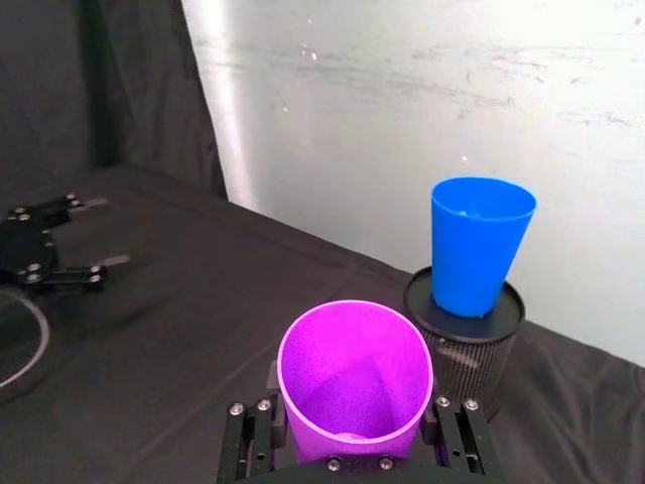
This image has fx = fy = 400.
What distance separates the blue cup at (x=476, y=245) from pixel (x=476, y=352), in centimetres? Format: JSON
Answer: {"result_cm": 7}
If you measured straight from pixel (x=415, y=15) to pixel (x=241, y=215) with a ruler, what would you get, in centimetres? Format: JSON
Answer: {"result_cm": 41}
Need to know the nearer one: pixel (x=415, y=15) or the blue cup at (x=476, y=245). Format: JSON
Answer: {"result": "blue cup at (x=476, y=245)"}
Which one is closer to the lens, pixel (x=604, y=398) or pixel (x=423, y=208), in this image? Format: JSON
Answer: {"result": "pixel (x=604, y=398)"}
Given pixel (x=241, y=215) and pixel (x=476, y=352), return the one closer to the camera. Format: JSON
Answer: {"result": "pixel (x=476, y=352)"}
